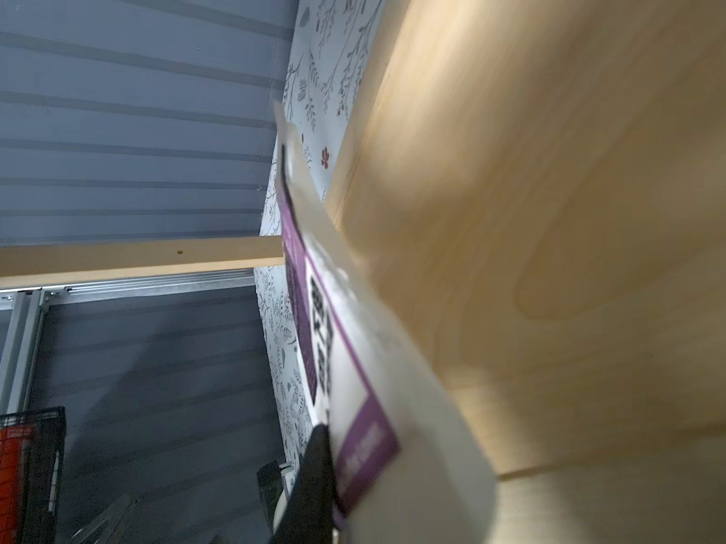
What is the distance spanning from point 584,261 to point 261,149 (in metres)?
0.47

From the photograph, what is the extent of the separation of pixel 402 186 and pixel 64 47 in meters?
0.40

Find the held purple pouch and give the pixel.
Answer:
[345,330]

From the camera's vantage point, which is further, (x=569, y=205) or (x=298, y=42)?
(x=298, y=42)

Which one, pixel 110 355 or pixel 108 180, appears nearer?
pixel 108 180

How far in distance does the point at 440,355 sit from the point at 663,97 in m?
0.09

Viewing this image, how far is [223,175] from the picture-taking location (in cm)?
47.8

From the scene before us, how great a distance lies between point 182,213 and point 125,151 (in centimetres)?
13.0

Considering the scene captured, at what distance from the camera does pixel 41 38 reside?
0.28 m

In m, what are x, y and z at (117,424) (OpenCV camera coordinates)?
(-0.383, 0.221, 0.453)

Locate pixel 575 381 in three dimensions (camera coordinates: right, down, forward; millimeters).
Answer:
(54, 26, 82)

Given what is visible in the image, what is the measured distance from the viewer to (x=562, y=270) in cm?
8.3

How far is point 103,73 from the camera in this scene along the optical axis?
1.043ft

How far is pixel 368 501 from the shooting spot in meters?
0.06

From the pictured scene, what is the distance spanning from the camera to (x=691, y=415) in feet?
0.21

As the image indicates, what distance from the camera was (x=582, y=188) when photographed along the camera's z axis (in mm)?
78

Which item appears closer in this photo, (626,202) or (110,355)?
(626,202)

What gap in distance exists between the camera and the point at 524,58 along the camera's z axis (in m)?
0.09
